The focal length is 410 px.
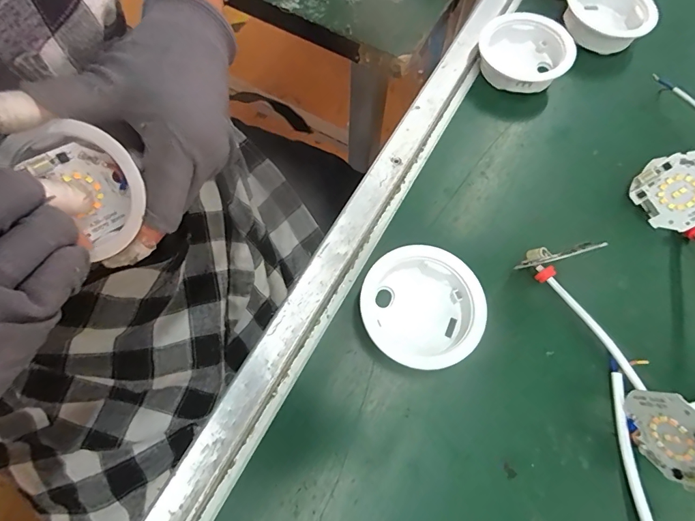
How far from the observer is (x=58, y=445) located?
32.9 cm

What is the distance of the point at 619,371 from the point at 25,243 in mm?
309

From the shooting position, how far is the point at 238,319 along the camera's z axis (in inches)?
16.08

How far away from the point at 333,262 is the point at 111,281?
6.21 inches

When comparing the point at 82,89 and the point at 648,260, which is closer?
the point at 82,89

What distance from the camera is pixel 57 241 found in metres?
0.167

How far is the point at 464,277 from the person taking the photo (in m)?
0.245

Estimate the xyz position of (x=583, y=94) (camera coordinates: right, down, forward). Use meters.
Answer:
(0.199, -0.140, 0.343)

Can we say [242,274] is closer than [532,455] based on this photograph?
No

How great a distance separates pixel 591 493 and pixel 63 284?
283 mm

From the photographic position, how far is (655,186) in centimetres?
28.4

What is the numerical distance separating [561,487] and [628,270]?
14.8cm

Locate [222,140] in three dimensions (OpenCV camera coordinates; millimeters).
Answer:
(-71, -68, 230)

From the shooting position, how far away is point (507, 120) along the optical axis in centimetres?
34.0

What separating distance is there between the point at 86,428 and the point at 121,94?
27.5 cm

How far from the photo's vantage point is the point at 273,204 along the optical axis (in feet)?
1.389

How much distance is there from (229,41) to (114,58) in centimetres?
7.2

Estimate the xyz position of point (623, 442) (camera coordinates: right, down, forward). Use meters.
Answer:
(0.157, 0.104, 0.231)

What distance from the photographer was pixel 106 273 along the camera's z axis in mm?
279

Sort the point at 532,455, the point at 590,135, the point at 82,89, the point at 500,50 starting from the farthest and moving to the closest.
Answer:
the point at 500,50
the point at 590,135
the point at 532,455
the point at 82,89

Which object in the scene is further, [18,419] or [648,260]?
[18,419]

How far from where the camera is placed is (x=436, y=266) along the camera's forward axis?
25.2 cm

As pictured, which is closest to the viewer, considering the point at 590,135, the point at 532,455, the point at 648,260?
the point at 532,455
